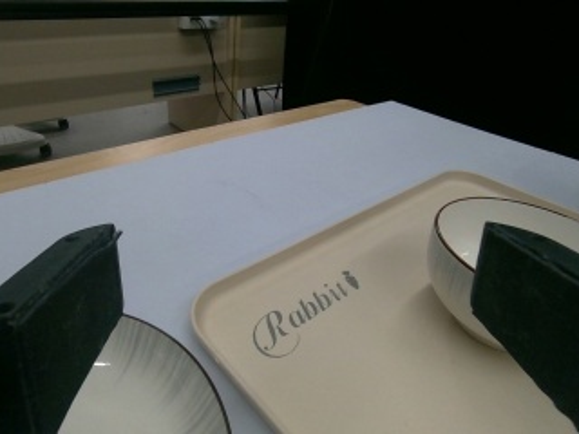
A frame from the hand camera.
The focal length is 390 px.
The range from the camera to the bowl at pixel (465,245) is 293mm.
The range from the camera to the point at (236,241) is 325mm.
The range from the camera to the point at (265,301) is 269mm.
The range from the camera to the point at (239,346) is 234mm.
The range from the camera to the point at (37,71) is 1138mm.
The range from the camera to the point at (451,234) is 286mm.
